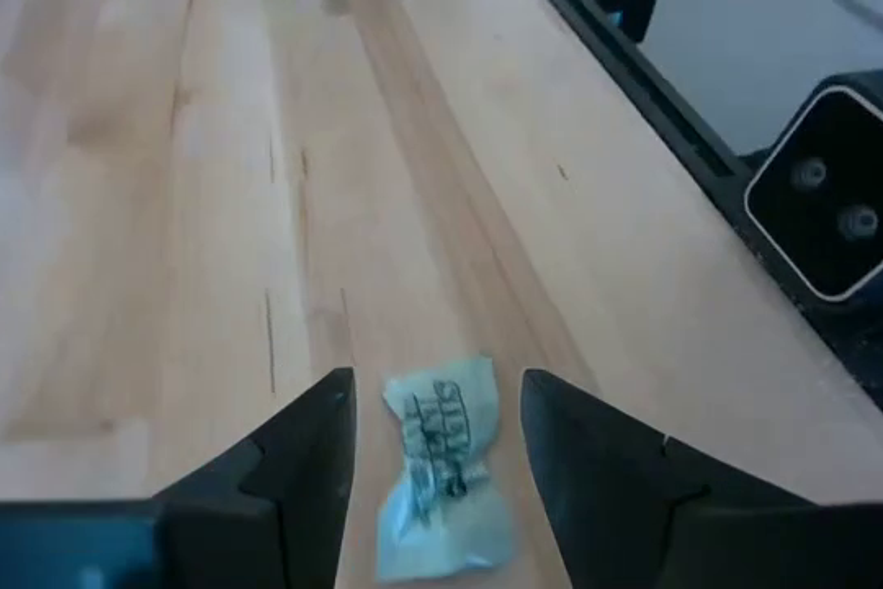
| offset from gripper axis to the flatter printed wrapper seen at [443, 522] | Right 0.2 cm, down 3.3 cm. |
